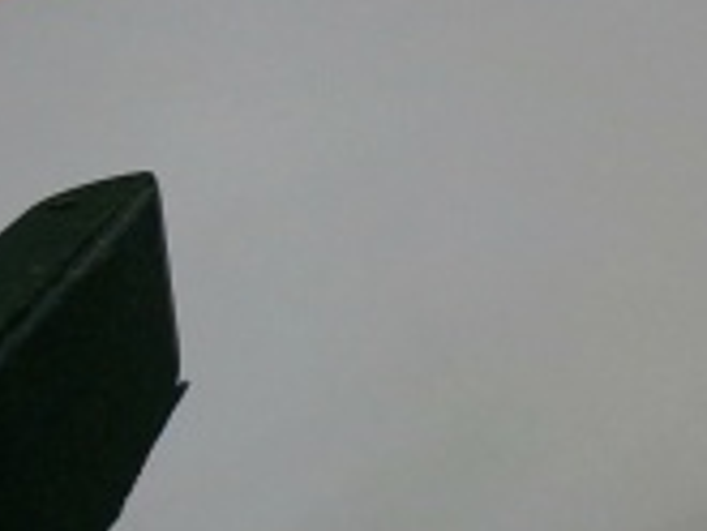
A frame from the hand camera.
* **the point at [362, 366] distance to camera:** 10 in
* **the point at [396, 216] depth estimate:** 12 in
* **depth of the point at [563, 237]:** 11 in
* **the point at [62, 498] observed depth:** 3 in
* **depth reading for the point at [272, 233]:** 12 in
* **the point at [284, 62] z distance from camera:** 15 in
